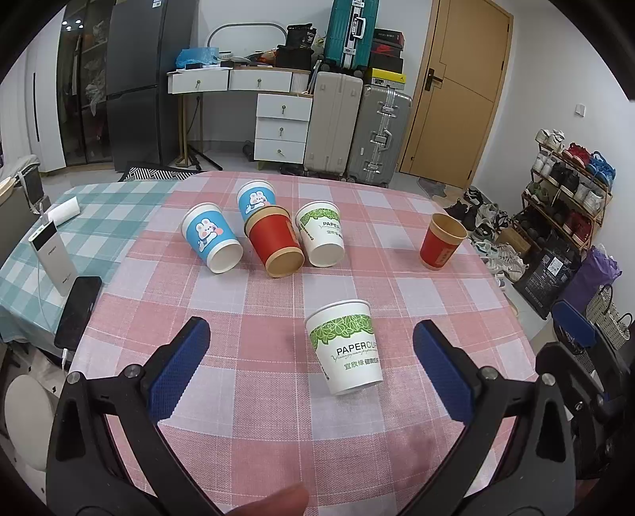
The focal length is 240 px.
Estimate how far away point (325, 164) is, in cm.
164.5
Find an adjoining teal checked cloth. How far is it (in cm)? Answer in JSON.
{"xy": [118, 222], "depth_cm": 50.4}
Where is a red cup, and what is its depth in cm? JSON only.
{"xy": [270, 232], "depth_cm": 32.9}
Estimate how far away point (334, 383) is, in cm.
20.2
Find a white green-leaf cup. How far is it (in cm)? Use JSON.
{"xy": [340, 332], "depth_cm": 22.0}
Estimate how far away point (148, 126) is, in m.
1.297
